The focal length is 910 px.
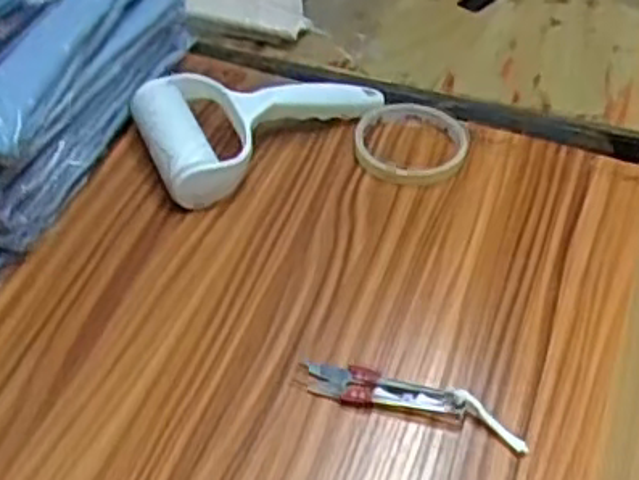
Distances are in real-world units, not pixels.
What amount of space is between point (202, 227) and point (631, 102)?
358 millimetres

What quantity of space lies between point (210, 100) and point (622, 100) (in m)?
0.34

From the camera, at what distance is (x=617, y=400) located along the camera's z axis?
54.9cm

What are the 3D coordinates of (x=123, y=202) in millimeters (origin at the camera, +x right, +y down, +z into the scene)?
(-140, -27, 647)

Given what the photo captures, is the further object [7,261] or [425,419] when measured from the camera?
[7,261]

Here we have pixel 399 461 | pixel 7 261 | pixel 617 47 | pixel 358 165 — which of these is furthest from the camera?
pixel 617 47

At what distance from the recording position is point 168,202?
65.3cm

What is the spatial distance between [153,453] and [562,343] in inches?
10.35

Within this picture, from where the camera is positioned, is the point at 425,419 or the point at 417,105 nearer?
the point at 425,419

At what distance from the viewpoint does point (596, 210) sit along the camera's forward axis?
2.178 feet

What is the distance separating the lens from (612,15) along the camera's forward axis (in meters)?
0.83

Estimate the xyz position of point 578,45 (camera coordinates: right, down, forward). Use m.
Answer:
(0.232, -0.174, 0.815)

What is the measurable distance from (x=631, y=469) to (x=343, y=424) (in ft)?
0.54

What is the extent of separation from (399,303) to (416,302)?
0.036ft

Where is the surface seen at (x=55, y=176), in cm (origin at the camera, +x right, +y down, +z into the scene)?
(-18.2, -4.4, 62.6)

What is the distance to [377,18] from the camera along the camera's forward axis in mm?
823

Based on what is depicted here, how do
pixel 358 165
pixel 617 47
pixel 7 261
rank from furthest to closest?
pixel 617 47 > pixel 358 165 > pixel 7 261

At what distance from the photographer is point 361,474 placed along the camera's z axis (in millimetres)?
515

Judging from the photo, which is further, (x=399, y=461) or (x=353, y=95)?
(x=353, y=95)

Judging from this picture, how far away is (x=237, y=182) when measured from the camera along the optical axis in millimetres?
648

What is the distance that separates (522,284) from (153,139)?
28.2 cm

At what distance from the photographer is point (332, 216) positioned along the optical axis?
657 mm

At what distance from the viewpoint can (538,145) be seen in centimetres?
72.0
